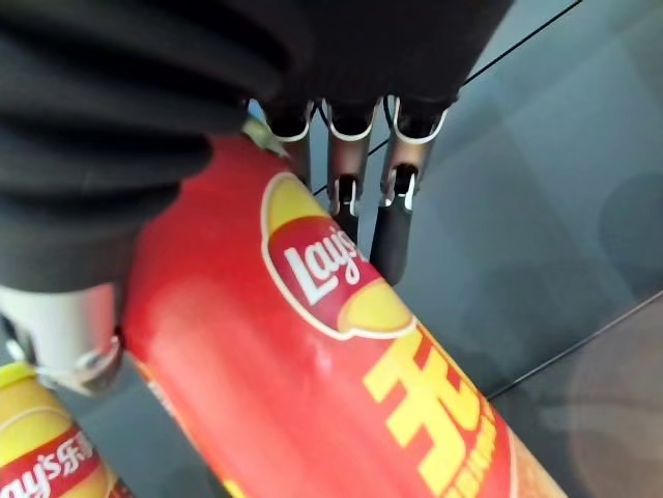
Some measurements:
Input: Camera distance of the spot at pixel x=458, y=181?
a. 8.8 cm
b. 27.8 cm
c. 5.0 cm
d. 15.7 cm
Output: b.
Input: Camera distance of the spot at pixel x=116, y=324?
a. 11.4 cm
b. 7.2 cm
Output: b.
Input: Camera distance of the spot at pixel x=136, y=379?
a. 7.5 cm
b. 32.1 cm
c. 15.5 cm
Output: b.
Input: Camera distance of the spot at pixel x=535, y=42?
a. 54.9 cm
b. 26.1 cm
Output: b.
